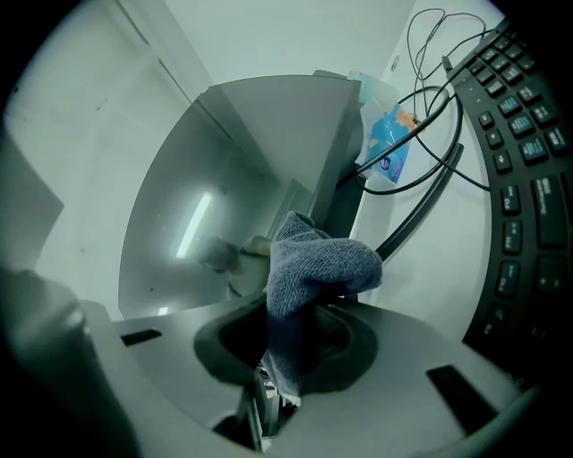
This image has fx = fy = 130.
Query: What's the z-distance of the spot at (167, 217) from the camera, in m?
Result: roughly 2.25 meters
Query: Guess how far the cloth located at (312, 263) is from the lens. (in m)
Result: roughly 0.08 meters
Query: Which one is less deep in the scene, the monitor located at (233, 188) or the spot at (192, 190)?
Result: the spot at (192, 190)
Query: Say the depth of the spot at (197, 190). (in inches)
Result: roughly 97 inches
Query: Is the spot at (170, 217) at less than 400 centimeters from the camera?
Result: yes
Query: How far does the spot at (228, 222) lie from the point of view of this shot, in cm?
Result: roughly 282 centimeters
